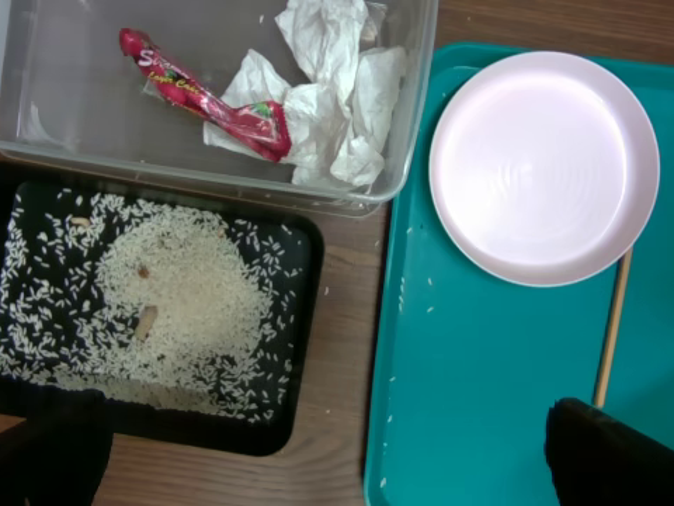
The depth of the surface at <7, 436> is 7.0 cm.
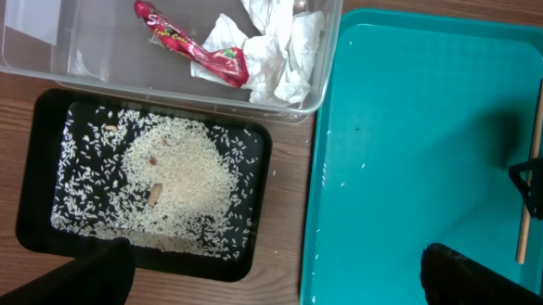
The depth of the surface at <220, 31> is 35.6 cm.
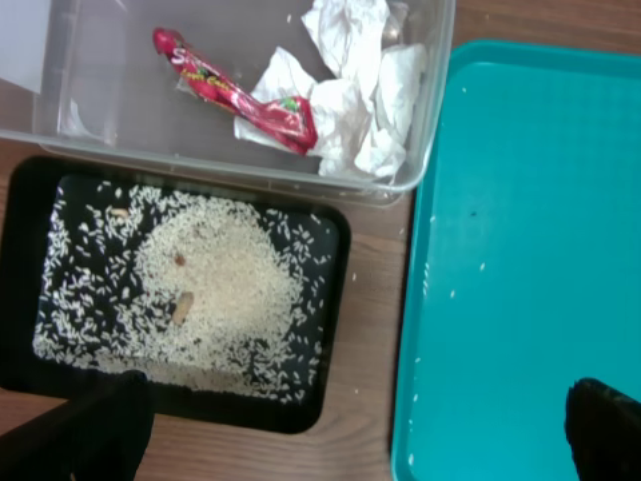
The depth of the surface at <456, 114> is 37.1 cm.
